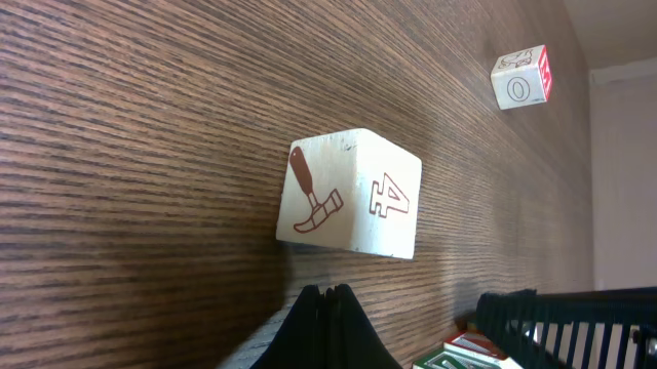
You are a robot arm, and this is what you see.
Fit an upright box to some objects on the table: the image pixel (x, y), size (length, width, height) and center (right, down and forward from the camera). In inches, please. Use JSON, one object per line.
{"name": "white wooden block", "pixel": [353, 190], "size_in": [1.2, 1.1, 1.2], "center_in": [0.2, 0.2, 3.9]}

